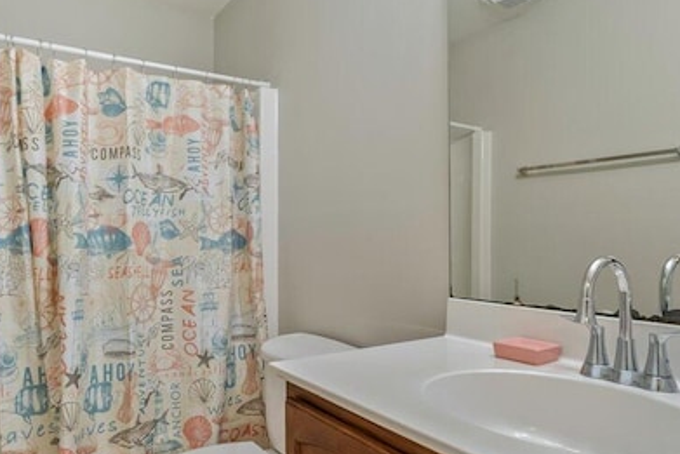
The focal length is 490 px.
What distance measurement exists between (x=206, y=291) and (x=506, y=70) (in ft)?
4.19

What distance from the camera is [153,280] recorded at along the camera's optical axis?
1738mm

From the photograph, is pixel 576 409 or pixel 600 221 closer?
pixel 576 409

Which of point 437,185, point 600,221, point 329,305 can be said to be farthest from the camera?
point 329,305

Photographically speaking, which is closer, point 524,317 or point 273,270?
point 524,317

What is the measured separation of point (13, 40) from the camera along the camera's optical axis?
1598 millimetres

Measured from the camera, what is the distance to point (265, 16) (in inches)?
89.1

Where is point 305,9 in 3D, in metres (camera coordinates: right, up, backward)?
(-0.14, 0.85, -1.96)

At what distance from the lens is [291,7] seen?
2061 millimetres

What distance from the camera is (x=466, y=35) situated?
1.33 metres

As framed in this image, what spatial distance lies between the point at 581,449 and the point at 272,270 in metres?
1.42

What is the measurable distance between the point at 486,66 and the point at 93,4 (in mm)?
2081

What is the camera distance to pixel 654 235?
0.97m

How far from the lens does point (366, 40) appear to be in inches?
64.7

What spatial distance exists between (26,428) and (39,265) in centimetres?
53

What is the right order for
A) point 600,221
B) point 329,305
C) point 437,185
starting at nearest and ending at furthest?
point 600,221 < point 437,185 < point 329,305

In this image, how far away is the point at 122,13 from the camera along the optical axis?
8.18ft

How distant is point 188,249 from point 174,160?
0.34 meters

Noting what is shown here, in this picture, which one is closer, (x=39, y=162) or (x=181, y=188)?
(x=39, y=162)

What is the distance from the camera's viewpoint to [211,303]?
6.10ft

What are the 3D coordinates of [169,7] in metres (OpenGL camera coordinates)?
(-0.93, 1.18, -2.63)

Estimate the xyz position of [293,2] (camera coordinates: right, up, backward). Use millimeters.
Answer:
(-201, 920, -2049)

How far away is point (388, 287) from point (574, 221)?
0.58 metres
